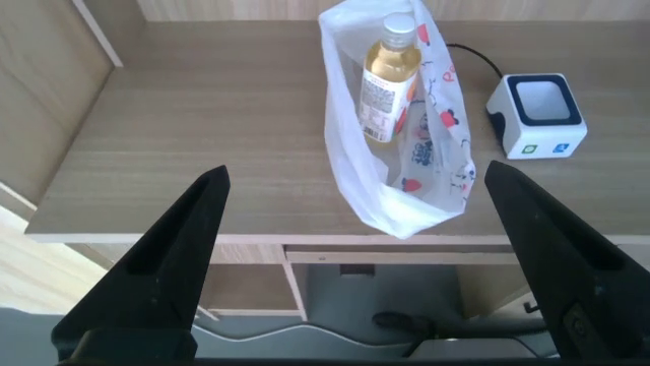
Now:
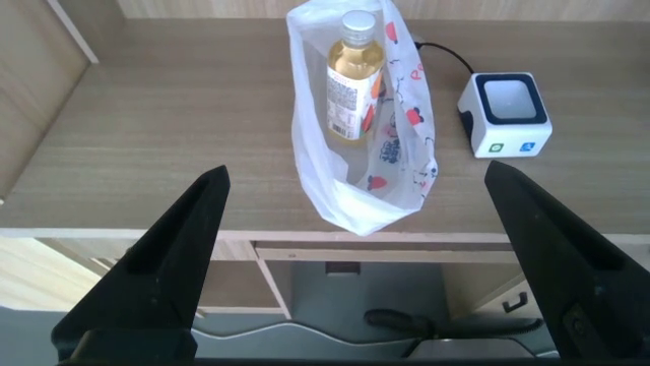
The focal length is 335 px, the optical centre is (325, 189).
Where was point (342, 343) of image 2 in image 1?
[358, 344]
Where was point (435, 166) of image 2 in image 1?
[473, 168]
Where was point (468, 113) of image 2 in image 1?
[499, 114]
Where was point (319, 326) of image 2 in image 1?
[335, 329]
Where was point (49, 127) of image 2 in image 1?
[76, 131]
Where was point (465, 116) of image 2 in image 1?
[495, 117]
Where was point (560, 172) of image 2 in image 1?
[593, 173]
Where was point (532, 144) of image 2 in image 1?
[566, 145]
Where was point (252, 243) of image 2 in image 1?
[283, 247]
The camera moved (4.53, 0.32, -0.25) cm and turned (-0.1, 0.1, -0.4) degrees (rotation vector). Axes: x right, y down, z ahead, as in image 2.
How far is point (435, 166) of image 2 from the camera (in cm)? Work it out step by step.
Match in image 1: (473, 168)
Lens distortion: small
Corrected for the turn = (473, 168) rotated by (0.1, -0.1, 0.4) degrees = (472, 168)
Shift in x = 472 - 435 = 37 px
Pixels from centre = 472 - 325 = 147 px
Depth = (focal length * move right - pixels from centre * move ahead) / shift = (335 * 4.53 - 147 * (-0.25)) / 37 = (1517.55 - (-36.75)) / 37 = 1554.3 / 37 = 42.0 cm
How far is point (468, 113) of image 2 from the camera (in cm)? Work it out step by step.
Match in image 1: (499, 114)
Lens distortion: small
Corrected for the turn = (499, 114) rotated by (0.1, -0.1, 0.4) degrees = (499, 115)
Shift in x = 499 - 468 = 31 px
Pixels from centre = 499 - 325 = 174 px
Depth = (focal length * move right - pixels from centre * move ahead) / shift = (335 * 4.53 - 174 * (-0.25)) / 31 = (1517.55 - (-43.5)) / 31 = 1561.05 / 31 = 50.4 cm
